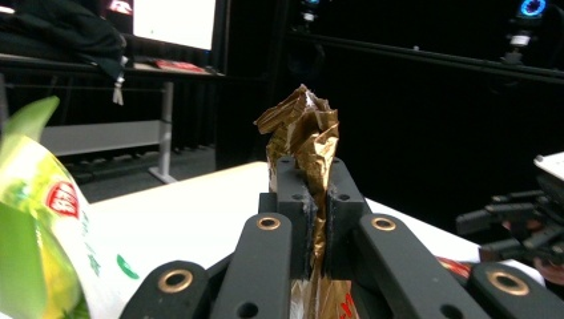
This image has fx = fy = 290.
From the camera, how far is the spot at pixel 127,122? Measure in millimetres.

1634 millimetres

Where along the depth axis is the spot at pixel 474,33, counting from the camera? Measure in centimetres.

107.2 centimetres

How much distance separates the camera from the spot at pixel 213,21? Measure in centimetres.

171.3 centimetres

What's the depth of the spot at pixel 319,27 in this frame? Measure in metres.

1.471 metres

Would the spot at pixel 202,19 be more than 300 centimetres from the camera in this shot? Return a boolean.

False

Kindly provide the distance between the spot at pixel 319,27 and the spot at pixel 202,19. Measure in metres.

0.692 metres

